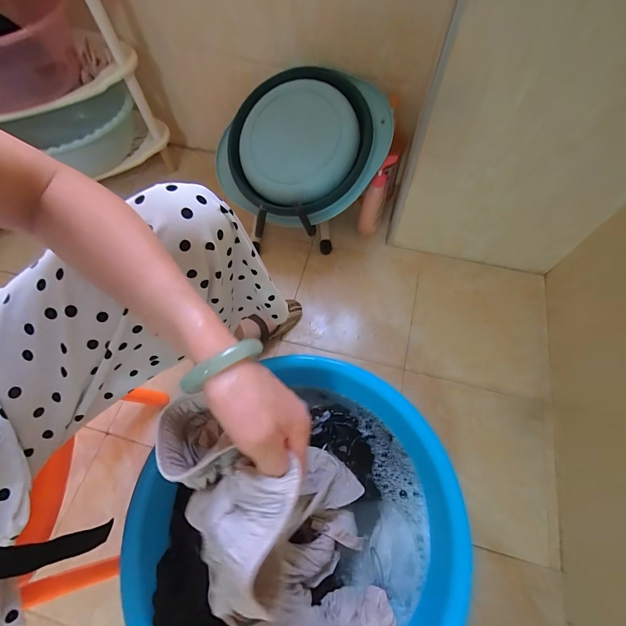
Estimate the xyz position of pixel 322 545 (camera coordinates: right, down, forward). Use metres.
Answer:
(0.014, 0.345, 0.485)

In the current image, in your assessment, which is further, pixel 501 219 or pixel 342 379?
pixel 501 219

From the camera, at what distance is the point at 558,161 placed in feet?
1.90

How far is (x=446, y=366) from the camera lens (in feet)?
2.46

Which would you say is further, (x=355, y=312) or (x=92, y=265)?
(x=355, y=312)

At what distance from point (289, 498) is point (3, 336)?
0.33m

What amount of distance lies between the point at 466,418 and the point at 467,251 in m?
0.42

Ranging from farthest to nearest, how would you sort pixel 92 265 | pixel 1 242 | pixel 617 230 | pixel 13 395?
pixel 1 242 > pixel 617 230 > pixel 13 395 > pixel 92 265

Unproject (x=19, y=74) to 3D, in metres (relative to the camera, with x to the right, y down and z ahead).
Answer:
(-0.610, -0.495, 0.679)

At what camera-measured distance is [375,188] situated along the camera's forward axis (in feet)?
2.61

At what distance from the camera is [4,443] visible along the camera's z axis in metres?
0.32

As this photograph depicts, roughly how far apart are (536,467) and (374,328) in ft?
1.40

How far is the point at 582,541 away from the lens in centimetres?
54.0

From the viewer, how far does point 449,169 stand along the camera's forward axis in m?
0.71

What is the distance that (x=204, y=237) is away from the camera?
0.35 metres

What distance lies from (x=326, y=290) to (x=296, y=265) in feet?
0.38

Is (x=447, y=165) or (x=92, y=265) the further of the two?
(x=447, y=165)

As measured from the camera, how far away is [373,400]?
584 millimetres

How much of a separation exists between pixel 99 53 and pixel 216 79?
280 mm

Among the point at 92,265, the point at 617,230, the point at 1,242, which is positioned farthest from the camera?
the point at 1,242

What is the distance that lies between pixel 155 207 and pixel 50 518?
0.44m

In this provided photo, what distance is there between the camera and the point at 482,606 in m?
0.56

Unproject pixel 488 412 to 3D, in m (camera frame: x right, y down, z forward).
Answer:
(0.377, 0.213, 0.702)
